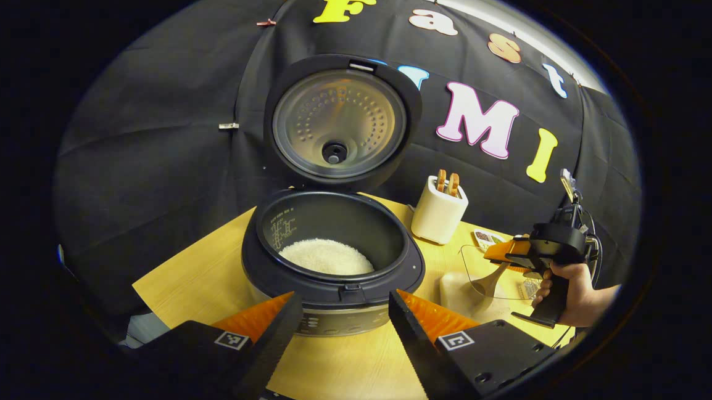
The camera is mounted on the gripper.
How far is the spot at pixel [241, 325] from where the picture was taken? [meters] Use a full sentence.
The distance from the camera to the spot at pixel [241, 325] is 0.073 m.
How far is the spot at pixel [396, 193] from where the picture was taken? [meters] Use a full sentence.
The distance from the camera to the spot at pixel [396, 193] is 0.810 m.
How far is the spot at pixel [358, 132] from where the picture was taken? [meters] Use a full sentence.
The distance from the camera to the spot at pixel [358, 132] is 0.296 m.
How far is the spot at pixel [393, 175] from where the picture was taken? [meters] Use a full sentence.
The distance from the camera to the spot at pixel [393, 175] is 0.788 m.
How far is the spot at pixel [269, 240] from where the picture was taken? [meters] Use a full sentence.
The distance from the camera to the spot at pixel [269, 240] is 0.268 m.
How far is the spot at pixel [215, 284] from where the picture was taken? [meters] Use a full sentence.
The distance from the camera to the spot at pixel [215, 284] is 0.252 m.
